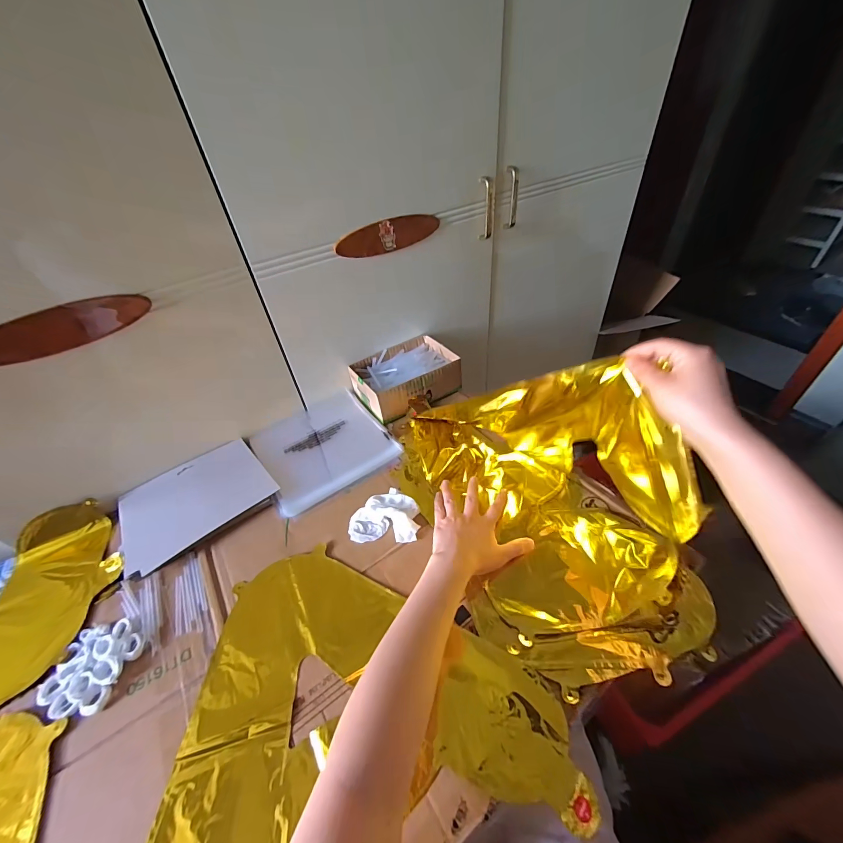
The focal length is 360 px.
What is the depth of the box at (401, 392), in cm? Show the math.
Edge pixels: (360, 401), (459, 356)
Actual span: about 21.3 cm
Apparent span = sqrt((459 - 360)^2 + (401 - 356)^2) = 109 px
Distance from the camera = focal length * actual span / apparent span = 360 * 21.3 / 109 = 70.3 cm
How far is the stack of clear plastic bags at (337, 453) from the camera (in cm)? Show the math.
Edge pixels: (277, 508), (400, 446)
Actual span: about 24.1 cm
Apparent span = sqrt((400 - 277)^2 + (508 - 446)^2) = 138 px
Distance from the camera = focal length * actual span / apparent span = 360 * 24.1 / 138 = 62.9 cm
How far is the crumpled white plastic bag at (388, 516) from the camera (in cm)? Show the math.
Edge pixels: (348, 526), (419, 526)
Actual span: about 9.9 cm
Apparent span = 419 - 348 = 71 px
Distance from the camera = focal length * actual span / apparent span = 360 * 9.9 / 71 = 50.2 cm
